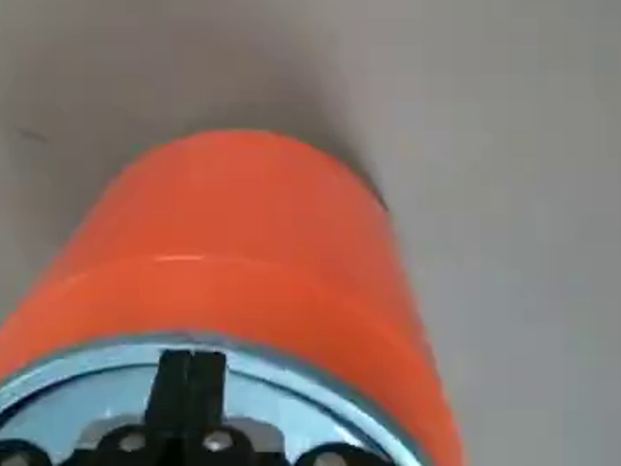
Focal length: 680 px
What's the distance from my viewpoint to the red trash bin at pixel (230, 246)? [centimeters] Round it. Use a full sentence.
Seen from the camera, the red trash bin at pixel (230, 246) lies at a depth of 22 cm.

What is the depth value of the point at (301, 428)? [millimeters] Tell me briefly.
The point at (301, 428) sits 179 mm from the camera.

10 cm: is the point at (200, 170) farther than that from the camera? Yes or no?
Yes.

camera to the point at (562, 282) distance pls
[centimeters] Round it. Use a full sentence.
The z-distance from the camera to the point at (562, 282) is 40 cm.

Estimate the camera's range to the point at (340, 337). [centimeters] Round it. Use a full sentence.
The range from the camera to the point at (340, 337) is 20 cm.

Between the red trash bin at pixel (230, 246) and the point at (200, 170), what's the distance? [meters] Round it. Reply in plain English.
Straight-line distance, the red trash bin at pixel (230, 246) to the point at (200, 170): 0.09 m.

